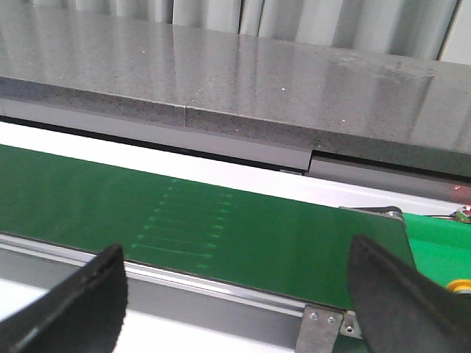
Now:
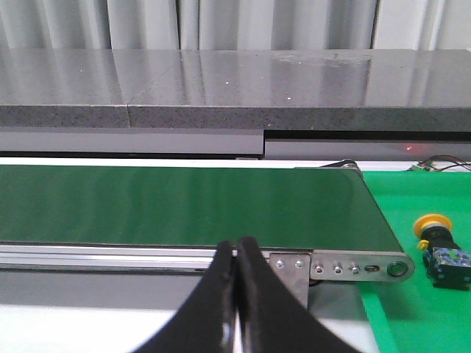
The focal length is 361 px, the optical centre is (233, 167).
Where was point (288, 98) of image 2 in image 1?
[343, 119]
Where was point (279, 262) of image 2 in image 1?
[313, 314]
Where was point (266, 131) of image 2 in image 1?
[314, 151]
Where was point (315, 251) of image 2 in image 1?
[349, 312]
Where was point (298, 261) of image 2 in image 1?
[331, 317]
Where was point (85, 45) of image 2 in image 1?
[148, 16]
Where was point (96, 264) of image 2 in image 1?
[150, 281]
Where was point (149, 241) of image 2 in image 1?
[198, 270]
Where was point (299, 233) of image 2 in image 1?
[336, 287]
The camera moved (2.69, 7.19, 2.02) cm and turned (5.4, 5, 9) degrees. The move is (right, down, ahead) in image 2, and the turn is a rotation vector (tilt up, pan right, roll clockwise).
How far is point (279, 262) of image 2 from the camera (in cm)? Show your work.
Same point in image 1: (313, 314)
Lens distortion: small
With the camera's turn undone = (313, 314) rotated by (-5.4, -5, -9) degrees = (308, 340)
Shift in y = 340 − 262 = 78 px
Pixels from centre = 340 − 167 = 173 px
Depth = (focal length × move down − pixels from centre × move ahead) / shift = (361 × 7.19 − 173 × 2.02) / 78 = (2595.59 − 349.46) / 78 = 2246.13 / 78 = 28.8 cm
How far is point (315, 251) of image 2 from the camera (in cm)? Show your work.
Same point in image 1: (349, 312)
Lens distortion: small
With the camera's turn undone = (349, 312) rotated by (-5.4, -5, -9) degrees = (343, 330)
Shift in y = 330 − 251 = 79 px
Pixels from centre = 330 − 167 = 163 px
Depth = (focal length × move down − pixels from centre × move ahead) / shift = (361 × 7.19 − 163 × 2.02) / 79 = (2595.59 − 329.26) / 79 = 2266.33 / 79 = 28.7 cm
